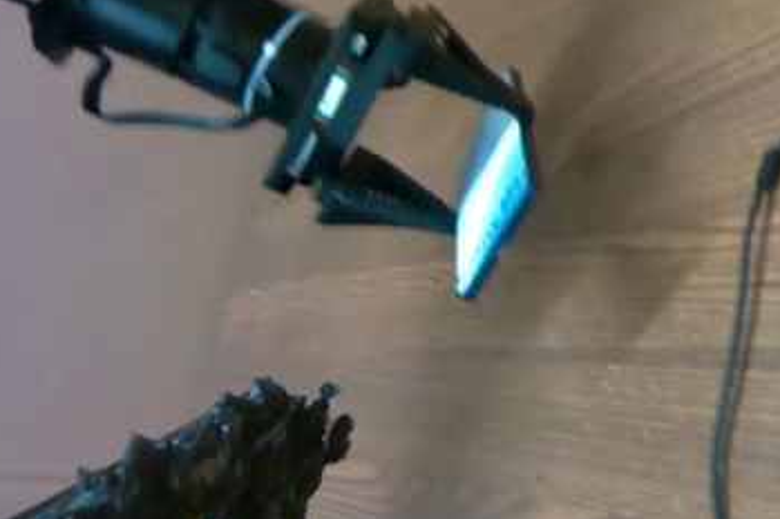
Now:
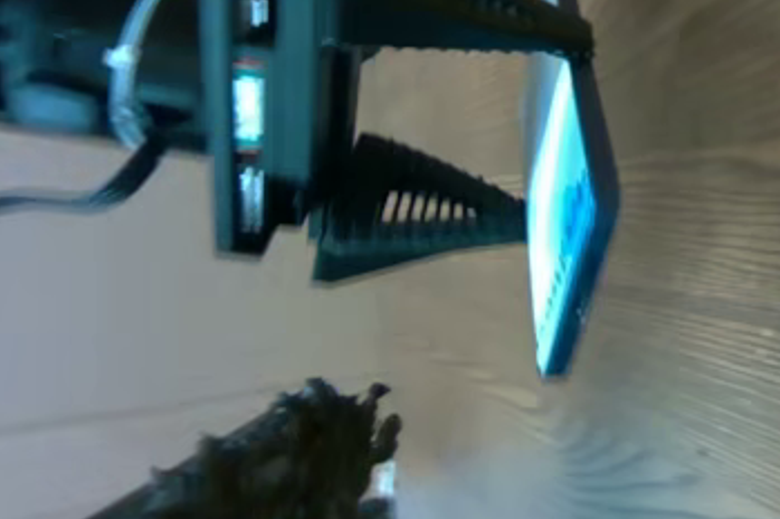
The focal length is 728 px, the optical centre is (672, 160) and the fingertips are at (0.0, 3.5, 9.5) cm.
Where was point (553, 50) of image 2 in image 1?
[510, 111]
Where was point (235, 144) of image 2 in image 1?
[316, 113]
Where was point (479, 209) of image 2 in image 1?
[427, 209]
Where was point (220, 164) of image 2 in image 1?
[300, 123]
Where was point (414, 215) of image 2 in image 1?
[386, 201]
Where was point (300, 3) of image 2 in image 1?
[390, 45]
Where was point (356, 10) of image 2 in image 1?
[420, 57]
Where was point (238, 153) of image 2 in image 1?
[314, 119]
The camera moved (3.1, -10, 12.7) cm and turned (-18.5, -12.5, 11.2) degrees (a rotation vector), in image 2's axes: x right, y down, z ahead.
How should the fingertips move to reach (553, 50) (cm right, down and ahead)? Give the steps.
Same point in image 1: (510, 111)
Lens distortion: small
Corrected for the turn = (510, 111) rotated by (18.5, 12.5, -11.2) degrees = (636, -115)
Disparity in y = -115 - 50 = -165 px
Pixels from centre = -115 - 160 = -275 px
Depth = (focal length * move down - pixels from centre * move ahead) / disparity = (728 * (-10) - (-275) * 12.7) / (-165) = (-7280 - (-3492.5)) / (-165) = -3787.5 / (-165) = 23.0 cm
Right of the camera = (x - centre x) * depth / focal length = (553 - 672) * 23.0 / 728 = -3.8 cm
Down from the camera = (y - centre y) * depth / focal length = (50 - 160) * 23.0 / 728 = -3.5 cm
Offset = (right, down, depth) - fingertips = (-3.8, -3.5, 23.0) - (0.0, 3.5, 9.5) = (-3.8, -7.0, 13.5) cm
Would closing now pinch that exact spot? no
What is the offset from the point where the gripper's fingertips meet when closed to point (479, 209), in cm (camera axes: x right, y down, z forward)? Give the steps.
Same point in image 1: (427, 209)
Lens distortion: small
Corrected for the turn = (427, 209) rotated by (18.5, 12.5, -11.2) degrees = (582, 5)
Disparity in y = 5 - 209 = -204 px
Pixels from centre = 5 - 160 = -155 px
Depth = (focal length * move down - pixels from centre * move ahead) / disparity = (728 * (-10) - (-155) * 12.7) / (-204) = (-7280 - (-1968.5)) / (-204) = -5311.5 / (-204) = 26.0 cm
Right of the camera = (x - centre x) * depth / focal length = (479 - 672) * 26.0 / 728 = -6.9 cm
Down from the camera = (y - centre y) * depth / focal length = (209 - 160) * 26.0 / 728 = 1.8 cm
Offset = (right, down, depth) - fingertips = (-6.9, 1.8, 26.0) - (0.0, 3.5, 9.5) = (-6.9, -1.7, 16.5) cm
Would closing now pinch that exact spot? no
